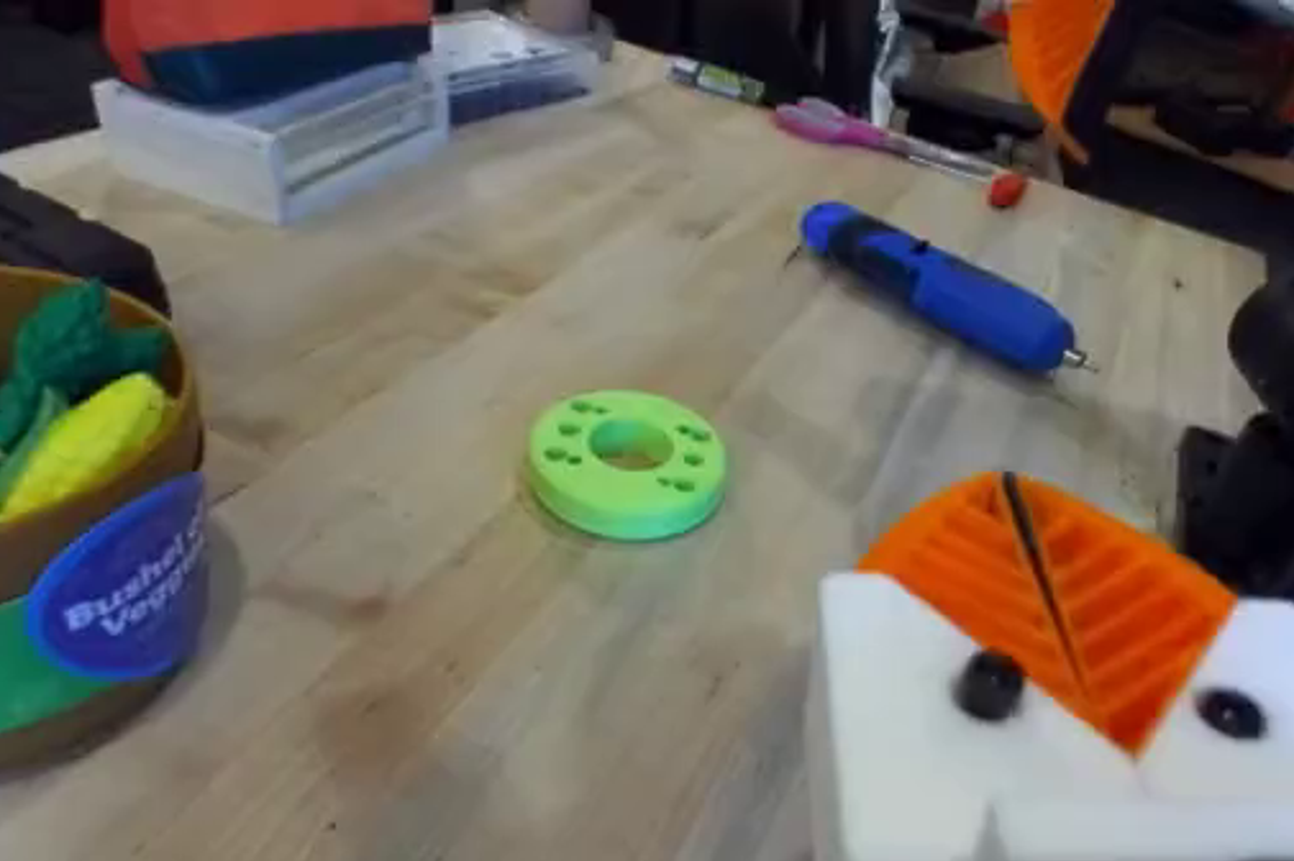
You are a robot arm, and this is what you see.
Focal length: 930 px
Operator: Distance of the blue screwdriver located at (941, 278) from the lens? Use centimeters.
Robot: 59.0 cm
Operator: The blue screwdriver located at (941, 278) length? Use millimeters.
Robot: 218 mm
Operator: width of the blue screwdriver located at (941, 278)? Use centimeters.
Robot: 4.5 cm
